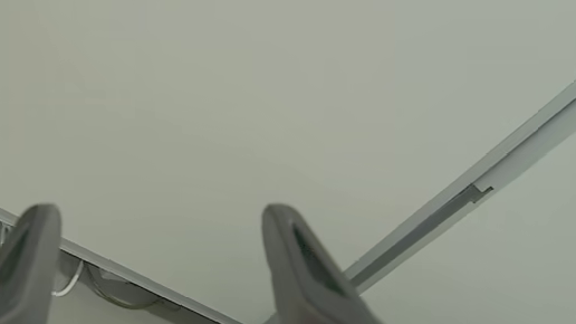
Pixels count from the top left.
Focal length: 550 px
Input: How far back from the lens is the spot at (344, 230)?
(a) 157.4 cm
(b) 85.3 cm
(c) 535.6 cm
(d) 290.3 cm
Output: b
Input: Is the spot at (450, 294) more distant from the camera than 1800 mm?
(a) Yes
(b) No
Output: b
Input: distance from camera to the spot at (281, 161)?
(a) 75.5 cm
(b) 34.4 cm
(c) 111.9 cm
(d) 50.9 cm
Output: a
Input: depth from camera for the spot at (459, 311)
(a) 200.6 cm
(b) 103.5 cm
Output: b
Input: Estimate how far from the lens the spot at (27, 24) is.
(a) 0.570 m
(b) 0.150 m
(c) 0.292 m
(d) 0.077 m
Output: a
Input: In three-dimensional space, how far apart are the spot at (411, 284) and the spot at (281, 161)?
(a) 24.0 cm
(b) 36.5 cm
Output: b
